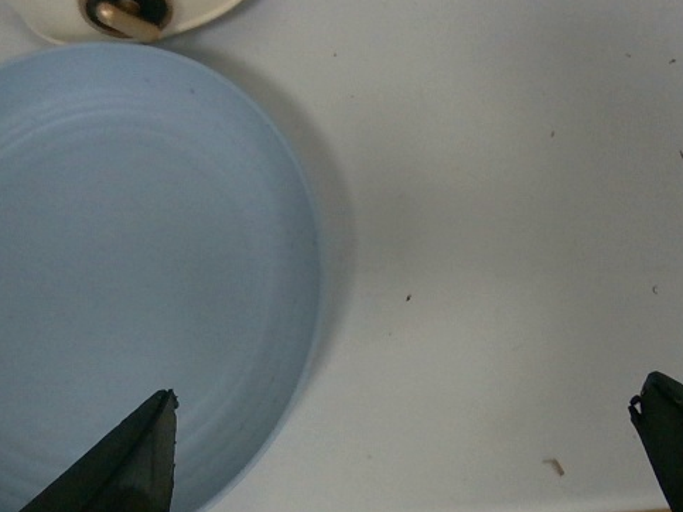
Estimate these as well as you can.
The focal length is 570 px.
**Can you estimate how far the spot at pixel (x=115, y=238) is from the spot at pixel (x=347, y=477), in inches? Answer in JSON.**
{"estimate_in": 6}

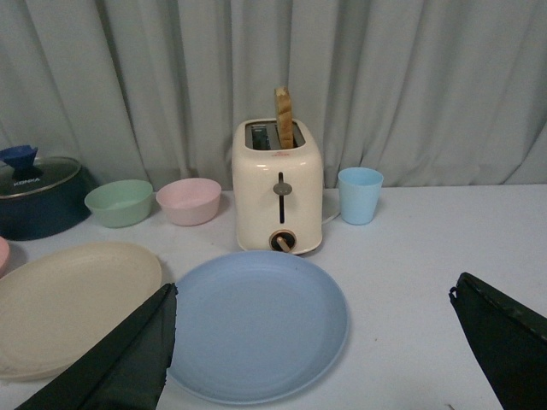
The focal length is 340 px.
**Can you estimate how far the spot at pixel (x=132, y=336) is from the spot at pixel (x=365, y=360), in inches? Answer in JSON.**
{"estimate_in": 14}

